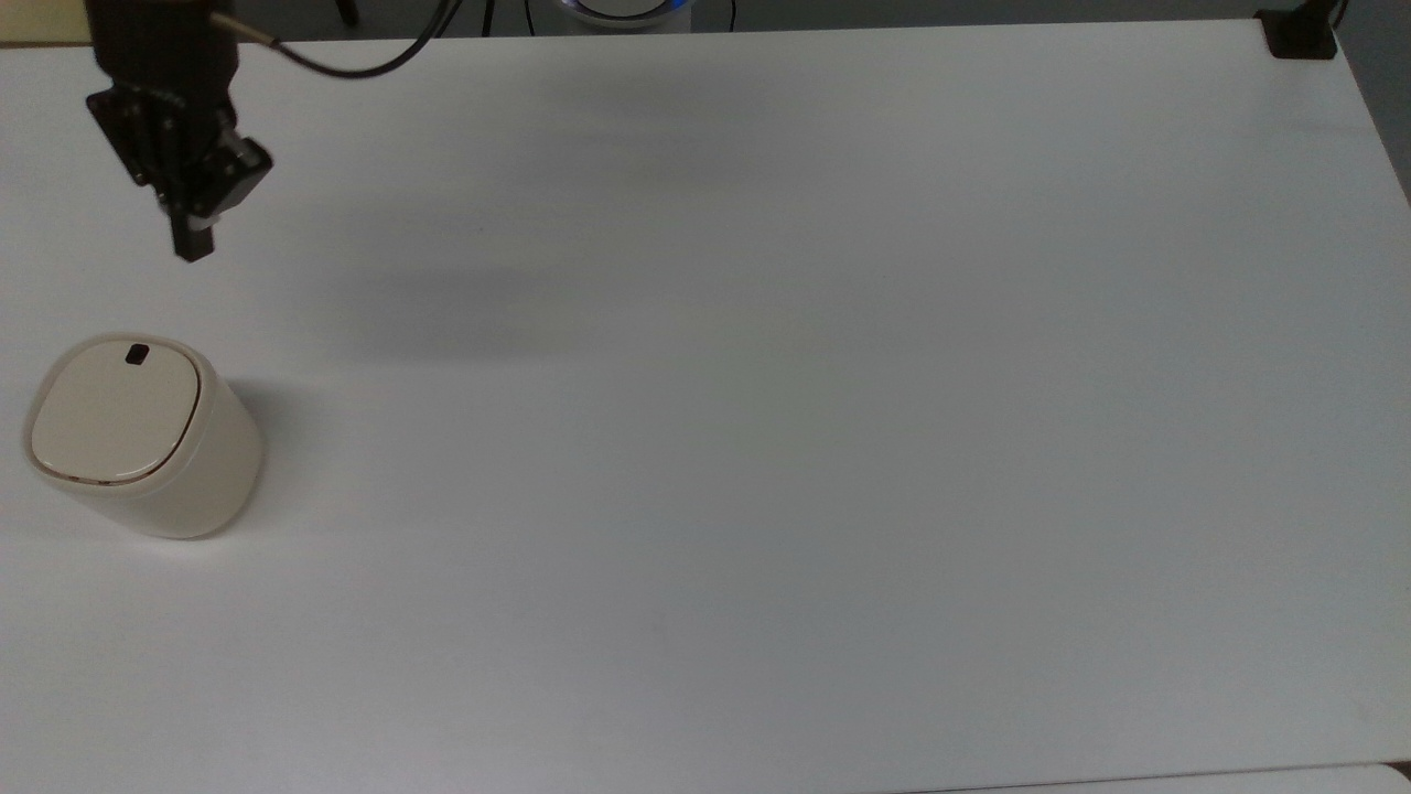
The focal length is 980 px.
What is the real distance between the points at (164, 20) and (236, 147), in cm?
7.6
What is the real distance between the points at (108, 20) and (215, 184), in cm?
10.0
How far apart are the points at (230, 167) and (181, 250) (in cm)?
9.7
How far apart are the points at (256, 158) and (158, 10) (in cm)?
9.1
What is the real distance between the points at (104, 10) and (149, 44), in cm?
2.5
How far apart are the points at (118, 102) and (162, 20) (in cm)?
10.7
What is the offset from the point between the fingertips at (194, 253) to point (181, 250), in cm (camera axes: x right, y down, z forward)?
-0.1, 0.1, -1.4
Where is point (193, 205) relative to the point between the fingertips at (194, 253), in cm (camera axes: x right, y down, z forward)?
1.8, -2.4, -3.6
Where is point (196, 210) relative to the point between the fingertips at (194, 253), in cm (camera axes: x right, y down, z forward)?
2.3, -2.0, -4.2
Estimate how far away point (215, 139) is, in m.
0.569
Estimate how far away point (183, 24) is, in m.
0.524
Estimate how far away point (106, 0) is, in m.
0.512
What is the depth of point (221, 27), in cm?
54.3
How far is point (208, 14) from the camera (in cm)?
53.7
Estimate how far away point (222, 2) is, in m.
0.540
